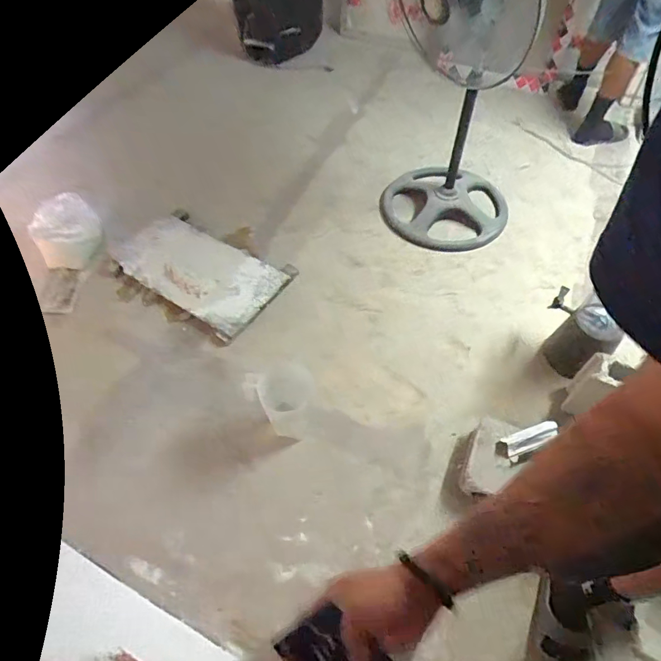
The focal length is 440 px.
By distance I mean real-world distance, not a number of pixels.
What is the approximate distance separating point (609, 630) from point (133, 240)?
1.639m

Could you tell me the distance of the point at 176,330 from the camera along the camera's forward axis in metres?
1.377

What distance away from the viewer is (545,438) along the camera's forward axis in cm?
106.4

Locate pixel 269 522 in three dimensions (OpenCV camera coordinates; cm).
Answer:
(-14.8, 46.7, 107.0)

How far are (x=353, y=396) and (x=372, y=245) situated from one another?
59.0 centimetres

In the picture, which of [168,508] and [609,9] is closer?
[168,508]

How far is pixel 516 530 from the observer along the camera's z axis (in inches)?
14.25

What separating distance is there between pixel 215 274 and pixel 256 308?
186mm

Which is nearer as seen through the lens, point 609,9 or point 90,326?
point 90,326

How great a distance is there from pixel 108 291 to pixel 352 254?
2.677 feet

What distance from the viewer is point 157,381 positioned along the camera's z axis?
1.231m

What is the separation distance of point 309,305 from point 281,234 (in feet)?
1.029

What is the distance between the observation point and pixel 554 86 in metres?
2.194

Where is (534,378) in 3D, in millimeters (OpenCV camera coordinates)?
(594, 139, 1283)

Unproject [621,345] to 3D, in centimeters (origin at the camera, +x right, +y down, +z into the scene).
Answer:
(77.1, 4.1, 116.8)

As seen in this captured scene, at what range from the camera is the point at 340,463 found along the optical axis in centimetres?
115.7

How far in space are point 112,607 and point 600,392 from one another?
122.5cm

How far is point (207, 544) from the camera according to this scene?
1.046m

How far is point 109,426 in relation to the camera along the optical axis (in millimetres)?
1170

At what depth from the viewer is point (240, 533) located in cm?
105.5

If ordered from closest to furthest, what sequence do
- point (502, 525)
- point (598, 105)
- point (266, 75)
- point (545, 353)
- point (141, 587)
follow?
point (502, 525) → point (141, 587) → point (545, 353) → point (598, 105) → point (266, 75)

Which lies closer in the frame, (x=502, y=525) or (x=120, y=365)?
(x=502, y=525)

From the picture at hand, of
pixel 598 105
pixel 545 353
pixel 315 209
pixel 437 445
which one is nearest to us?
pixel 437 445
